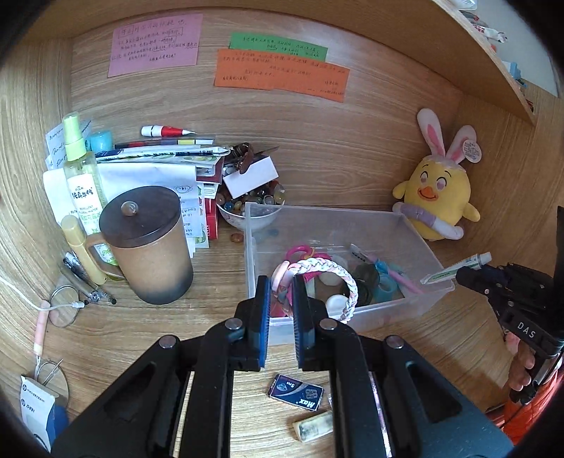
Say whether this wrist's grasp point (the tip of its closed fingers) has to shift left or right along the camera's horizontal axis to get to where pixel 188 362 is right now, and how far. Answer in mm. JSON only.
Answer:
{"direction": "left", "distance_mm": 33}

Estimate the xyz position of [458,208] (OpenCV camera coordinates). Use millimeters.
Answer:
(343, -37, 318)

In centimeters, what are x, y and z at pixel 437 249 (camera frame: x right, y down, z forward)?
(34.0, 4.9, 38.5)

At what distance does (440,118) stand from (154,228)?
56.3 centimetres

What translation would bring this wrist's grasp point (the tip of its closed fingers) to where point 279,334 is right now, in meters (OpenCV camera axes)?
(-0.003, 0.063, 0.051)

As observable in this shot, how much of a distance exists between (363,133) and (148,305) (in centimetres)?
44.1

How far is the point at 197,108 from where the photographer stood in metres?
0.27

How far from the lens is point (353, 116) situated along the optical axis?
334mm

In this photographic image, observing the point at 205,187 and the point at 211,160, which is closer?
the point at 211,160

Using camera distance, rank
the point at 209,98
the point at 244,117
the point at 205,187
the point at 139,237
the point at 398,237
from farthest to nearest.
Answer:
the point at 398,237 > the point at 244,117 > the point at 209,98 > the point at 205,187 > the point at 139,237

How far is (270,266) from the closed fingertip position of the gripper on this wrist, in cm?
16.8

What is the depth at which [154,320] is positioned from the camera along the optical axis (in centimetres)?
20.3

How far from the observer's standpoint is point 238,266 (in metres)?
0.29

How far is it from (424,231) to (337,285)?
0.23 m

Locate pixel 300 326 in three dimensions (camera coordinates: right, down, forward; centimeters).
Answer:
(0.7, 3.7, 7.5)

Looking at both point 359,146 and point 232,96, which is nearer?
point 232,96

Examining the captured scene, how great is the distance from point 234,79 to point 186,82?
73mm

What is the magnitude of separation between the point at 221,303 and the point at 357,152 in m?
0.35

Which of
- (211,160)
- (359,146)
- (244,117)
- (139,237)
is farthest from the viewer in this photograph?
(359,146)

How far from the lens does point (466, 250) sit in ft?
1.20

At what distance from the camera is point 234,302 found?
0.810 feet

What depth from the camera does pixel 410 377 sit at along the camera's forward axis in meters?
0.04

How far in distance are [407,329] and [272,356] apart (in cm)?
18.7

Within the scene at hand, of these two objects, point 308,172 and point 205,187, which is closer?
point 205,187

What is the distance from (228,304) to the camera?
24.2 cm

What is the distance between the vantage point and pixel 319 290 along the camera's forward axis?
277mm

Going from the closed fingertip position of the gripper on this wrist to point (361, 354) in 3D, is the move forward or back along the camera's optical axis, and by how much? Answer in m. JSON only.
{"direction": "back", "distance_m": 0.075}
